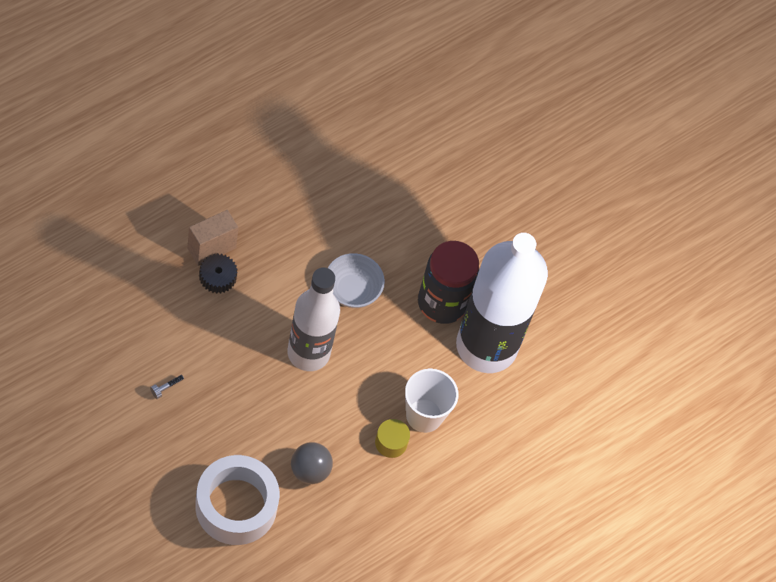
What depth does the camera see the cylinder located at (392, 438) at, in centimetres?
310 cm

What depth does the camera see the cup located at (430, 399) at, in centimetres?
316 cm

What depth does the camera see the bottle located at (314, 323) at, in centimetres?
303 cm

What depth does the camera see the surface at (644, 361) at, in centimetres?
323 cm

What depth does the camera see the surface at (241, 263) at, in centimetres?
322 cm

